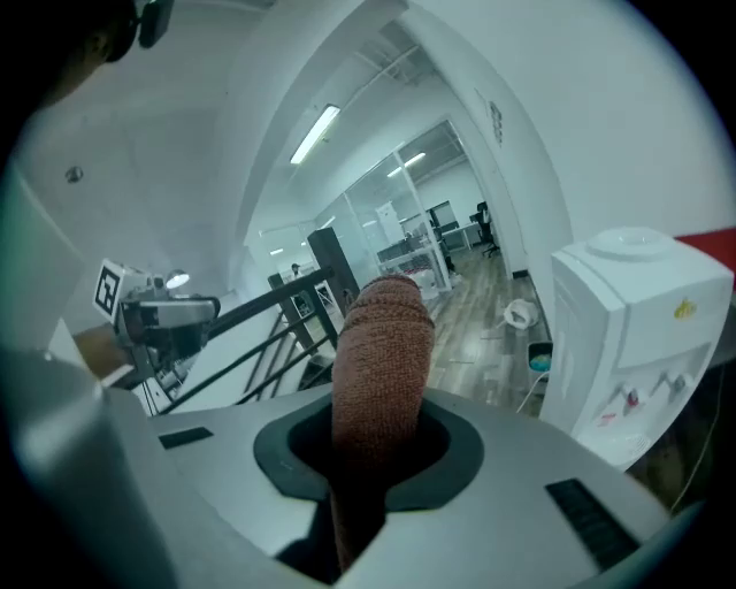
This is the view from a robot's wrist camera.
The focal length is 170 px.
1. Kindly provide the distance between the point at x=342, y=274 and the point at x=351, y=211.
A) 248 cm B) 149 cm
A)
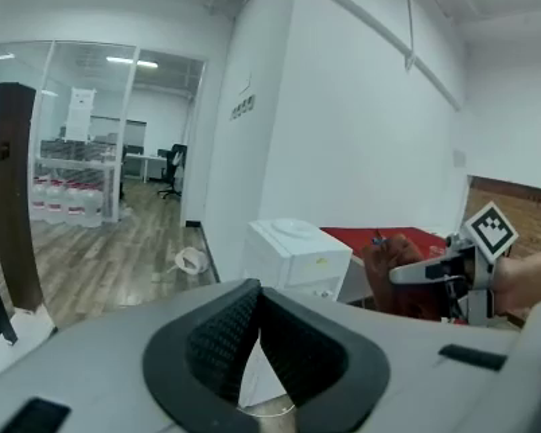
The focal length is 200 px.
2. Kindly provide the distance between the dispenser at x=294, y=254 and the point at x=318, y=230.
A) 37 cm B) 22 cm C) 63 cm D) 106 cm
B)
